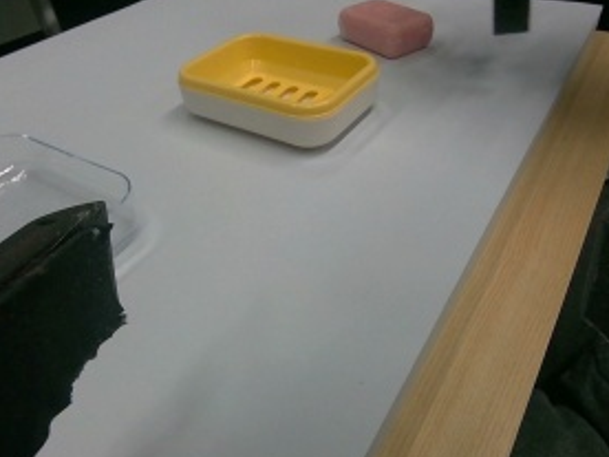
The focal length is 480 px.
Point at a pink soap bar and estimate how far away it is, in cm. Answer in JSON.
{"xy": [387, 27], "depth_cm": 40.9}
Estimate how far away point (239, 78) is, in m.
0.384
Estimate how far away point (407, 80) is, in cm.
38.8
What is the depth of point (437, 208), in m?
0.267
